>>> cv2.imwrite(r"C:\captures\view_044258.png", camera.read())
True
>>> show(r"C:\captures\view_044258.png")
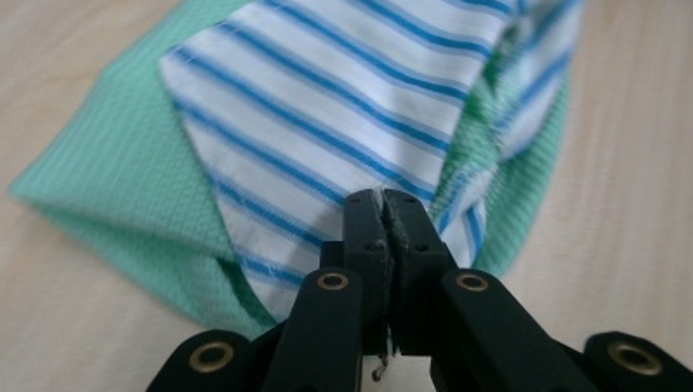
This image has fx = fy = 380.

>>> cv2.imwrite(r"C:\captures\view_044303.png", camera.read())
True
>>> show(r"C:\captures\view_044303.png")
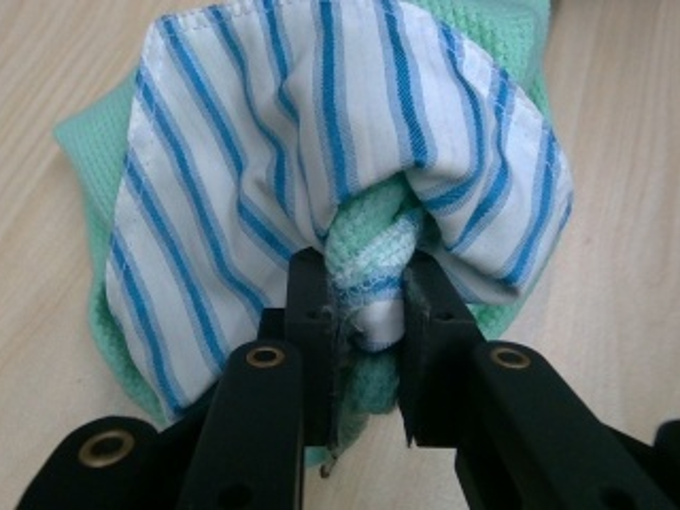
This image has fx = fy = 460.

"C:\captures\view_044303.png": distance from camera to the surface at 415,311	8 centimetres
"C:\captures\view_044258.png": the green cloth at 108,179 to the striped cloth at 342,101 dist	6 centimetres
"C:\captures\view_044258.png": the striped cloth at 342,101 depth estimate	10 centimetres
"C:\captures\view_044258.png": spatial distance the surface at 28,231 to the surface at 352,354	11 centimetres
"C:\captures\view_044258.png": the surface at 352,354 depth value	5 centimetres
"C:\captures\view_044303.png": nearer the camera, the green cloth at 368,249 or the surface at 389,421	the green cloth at 368,249
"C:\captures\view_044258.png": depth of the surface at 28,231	11 centimetres
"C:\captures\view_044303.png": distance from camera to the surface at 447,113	8 centimetres
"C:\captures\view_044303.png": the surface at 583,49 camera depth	20 centimetres
